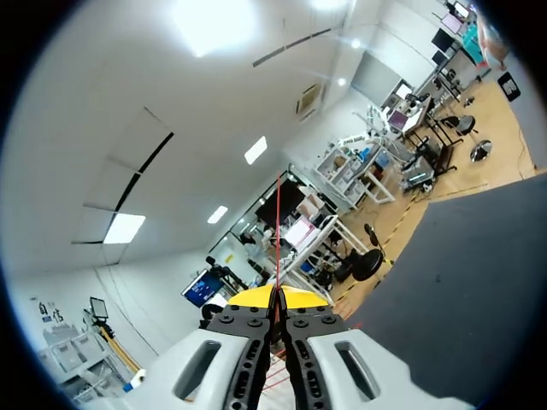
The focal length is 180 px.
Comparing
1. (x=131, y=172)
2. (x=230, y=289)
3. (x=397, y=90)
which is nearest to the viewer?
(x=131, y=172)

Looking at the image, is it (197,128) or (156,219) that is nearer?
(197,128)

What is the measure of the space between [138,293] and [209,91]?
125.37 inches

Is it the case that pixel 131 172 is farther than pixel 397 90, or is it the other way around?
pixel 397 90

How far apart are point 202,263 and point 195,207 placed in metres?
2.469

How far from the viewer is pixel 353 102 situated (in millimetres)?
4618

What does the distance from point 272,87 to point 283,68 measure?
365mm

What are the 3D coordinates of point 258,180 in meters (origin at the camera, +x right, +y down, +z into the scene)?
(-0.575, -0.838, 5.303)

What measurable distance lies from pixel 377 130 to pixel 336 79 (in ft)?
7.745

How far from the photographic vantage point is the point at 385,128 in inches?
89.79

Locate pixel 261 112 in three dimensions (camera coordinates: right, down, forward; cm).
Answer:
(-26.8, -162.2, 271.6)

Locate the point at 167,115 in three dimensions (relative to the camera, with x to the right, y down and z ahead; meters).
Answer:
(-1.105, -0.929, 1.373)

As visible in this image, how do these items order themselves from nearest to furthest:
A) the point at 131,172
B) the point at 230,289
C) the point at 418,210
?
the point at 131,172 < the point at 418,210 < the point at 230,289

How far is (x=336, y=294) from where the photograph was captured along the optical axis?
201.5cm

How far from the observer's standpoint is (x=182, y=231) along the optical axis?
12.163 feet

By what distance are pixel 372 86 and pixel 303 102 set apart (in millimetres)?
2841

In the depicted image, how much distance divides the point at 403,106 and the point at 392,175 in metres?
2.395

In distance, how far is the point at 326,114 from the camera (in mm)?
4726

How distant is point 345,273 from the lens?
7.117ft

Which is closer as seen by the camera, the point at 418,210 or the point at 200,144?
the point at 418,210

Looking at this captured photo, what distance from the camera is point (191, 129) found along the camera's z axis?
184.2cm

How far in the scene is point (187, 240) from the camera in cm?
431.6

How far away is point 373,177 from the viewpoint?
2.593 m
